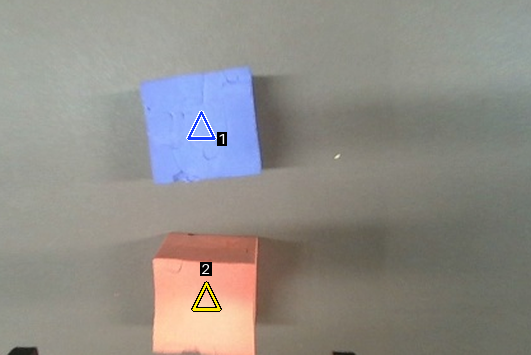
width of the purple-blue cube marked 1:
2.4 in
